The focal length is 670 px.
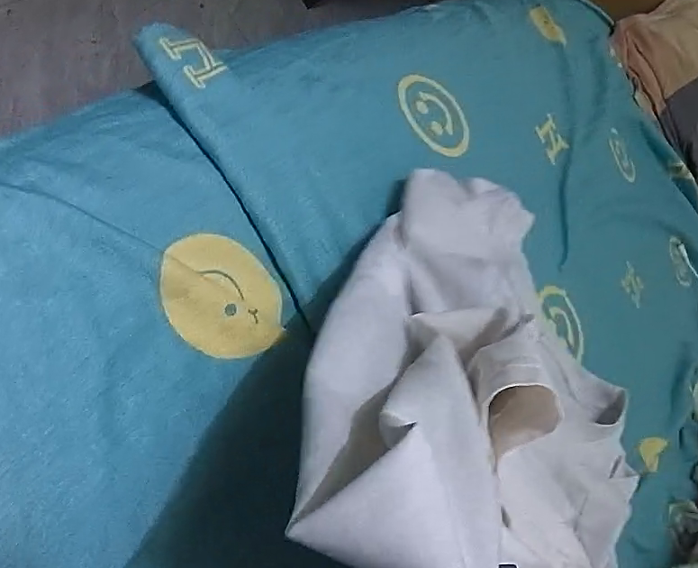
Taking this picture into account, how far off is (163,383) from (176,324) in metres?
0.03

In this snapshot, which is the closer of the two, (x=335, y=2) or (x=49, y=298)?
(x=49, y=298)

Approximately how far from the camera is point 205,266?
1.019 ft

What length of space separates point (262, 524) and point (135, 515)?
61 mm

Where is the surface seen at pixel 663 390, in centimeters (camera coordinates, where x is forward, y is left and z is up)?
(67.7, -34.4, -11.1)

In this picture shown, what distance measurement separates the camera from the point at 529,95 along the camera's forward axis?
64.9 cm

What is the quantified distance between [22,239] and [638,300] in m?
0.63

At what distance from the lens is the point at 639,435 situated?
600 mm

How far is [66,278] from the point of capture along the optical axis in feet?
0.86

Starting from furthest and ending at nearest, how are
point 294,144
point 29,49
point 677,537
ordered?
point 29,49 → point 677,537 → point 294,144

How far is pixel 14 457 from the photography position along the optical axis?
0.723ft

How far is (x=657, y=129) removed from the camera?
893 mm

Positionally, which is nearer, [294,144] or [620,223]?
[294,144]

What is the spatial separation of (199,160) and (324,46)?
18.5 centimetres

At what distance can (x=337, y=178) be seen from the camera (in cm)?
40.1

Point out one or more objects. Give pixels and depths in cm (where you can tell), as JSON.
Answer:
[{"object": "crumpled white garment", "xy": [437, 415]}, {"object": "teal bed sheet", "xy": [22, 352], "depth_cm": 23.8}]

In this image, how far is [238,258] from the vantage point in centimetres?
32.5

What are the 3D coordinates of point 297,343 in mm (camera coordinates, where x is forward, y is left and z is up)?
(330, 25, -28)
